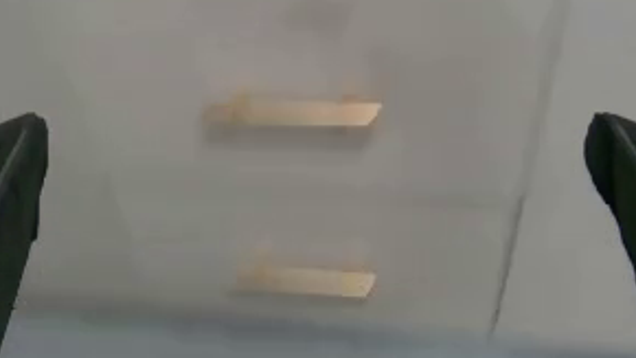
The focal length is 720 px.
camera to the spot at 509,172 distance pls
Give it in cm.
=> 69.9
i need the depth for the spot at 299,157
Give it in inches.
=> 27.7
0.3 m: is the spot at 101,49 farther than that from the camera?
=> Yes
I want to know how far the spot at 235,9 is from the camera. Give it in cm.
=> 58.5
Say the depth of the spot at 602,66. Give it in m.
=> 0.602
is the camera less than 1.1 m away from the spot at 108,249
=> Yes
